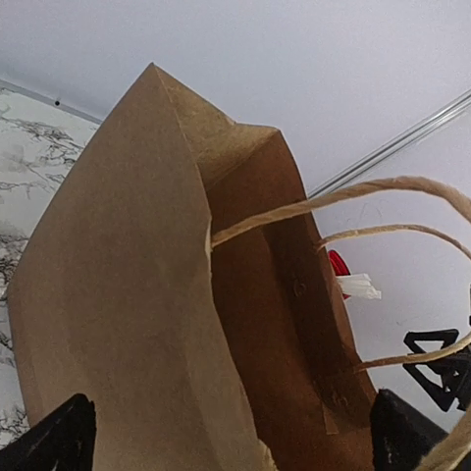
- lateral correction for the paper bag located at (117, 324): Left by 5.3 centimetres
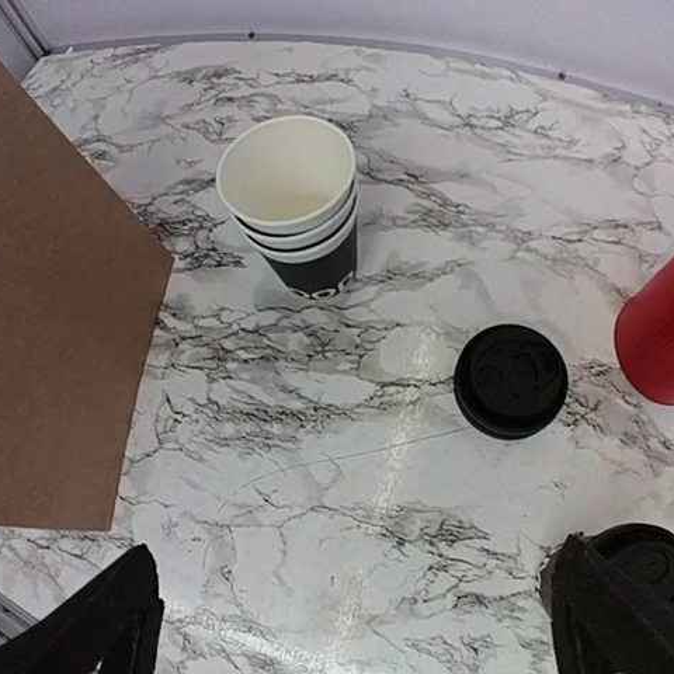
- lateral correction for the paper bag located at (40, 274): Left by 19.9 centimetres
